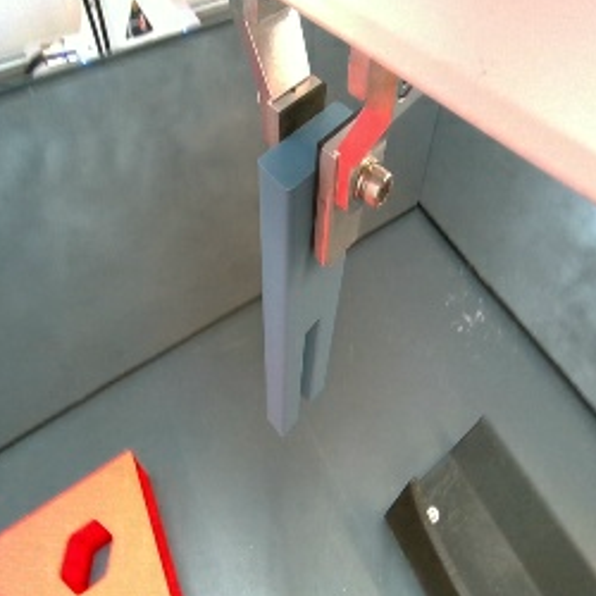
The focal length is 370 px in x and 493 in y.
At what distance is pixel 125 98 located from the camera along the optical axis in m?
0.34

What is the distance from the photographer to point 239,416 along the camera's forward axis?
1.182 feet

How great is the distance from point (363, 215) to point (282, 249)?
1.106 ft

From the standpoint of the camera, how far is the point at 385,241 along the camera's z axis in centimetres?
47.3

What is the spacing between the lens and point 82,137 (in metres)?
0.33

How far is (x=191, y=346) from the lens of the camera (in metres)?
0.39

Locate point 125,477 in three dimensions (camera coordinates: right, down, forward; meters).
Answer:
(-0.132, 0.103, 0.280)

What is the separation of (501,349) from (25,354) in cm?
47.6

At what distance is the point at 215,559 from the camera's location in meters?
0.30

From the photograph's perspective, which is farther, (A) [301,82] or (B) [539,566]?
(B) [539,566]

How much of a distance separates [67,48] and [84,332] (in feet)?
1.24

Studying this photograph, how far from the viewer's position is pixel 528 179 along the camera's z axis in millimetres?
427

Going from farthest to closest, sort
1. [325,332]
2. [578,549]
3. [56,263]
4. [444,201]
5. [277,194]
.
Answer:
[444,201] → [56,263] → [578,549] → [325,332] → [277,194]

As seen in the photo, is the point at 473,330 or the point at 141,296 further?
the point at 473,330

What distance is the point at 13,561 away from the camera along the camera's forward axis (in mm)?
251

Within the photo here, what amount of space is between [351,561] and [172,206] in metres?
0.29

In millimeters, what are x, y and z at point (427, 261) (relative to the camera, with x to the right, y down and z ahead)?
(159, -34, 462)

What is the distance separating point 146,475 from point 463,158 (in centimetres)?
44.5

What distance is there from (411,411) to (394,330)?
2.82 inches

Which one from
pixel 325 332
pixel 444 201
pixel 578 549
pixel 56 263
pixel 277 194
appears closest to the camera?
pixel 277 194

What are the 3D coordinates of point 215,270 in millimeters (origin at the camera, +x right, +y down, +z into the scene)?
(-87, -22, 395)

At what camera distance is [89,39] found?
1.599 feet

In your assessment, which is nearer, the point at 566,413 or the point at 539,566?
the point at 539,566
